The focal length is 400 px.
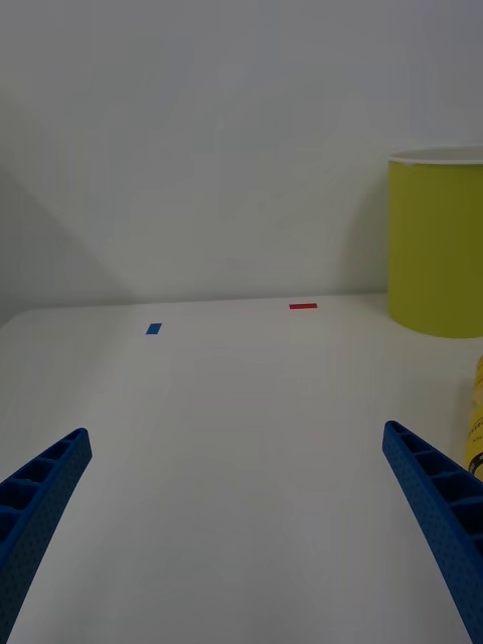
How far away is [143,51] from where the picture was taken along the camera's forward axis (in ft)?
1.777

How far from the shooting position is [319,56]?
536 mm

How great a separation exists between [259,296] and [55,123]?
0.418 meters

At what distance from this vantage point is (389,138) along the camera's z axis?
581mm

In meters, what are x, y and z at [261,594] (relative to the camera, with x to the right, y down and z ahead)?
(0.014, 0.182, 0.264)

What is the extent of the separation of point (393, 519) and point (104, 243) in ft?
1.928

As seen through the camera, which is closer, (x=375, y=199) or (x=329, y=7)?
(x=329, y=7)

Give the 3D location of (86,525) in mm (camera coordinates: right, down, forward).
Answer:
(-125, 163, 318)

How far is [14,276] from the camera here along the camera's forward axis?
2.330ft

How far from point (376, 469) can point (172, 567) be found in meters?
0.188

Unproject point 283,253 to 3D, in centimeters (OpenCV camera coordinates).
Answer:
(7.3, -12.1, 67.0)

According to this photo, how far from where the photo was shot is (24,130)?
1.954ft

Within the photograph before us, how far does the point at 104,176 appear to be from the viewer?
62.3cm

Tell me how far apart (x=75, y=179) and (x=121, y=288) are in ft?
0.632

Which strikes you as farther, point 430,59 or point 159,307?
point 159,307

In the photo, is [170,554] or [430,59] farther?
[430,59]

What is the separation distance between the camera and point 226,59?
21.35 inches

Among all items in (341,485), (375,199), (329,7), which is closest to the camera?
(341,485)

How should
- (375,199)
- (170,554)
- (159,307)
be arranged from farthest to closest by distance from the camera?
(159,307), (375,199), (170,554)

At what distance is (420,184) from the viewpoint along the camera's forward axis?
46.6cm

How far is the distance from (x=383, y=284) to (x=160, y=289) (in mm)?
394

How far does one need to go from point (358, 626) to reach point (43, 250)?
0.685 meters

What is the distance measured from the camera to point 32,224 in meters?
0.665
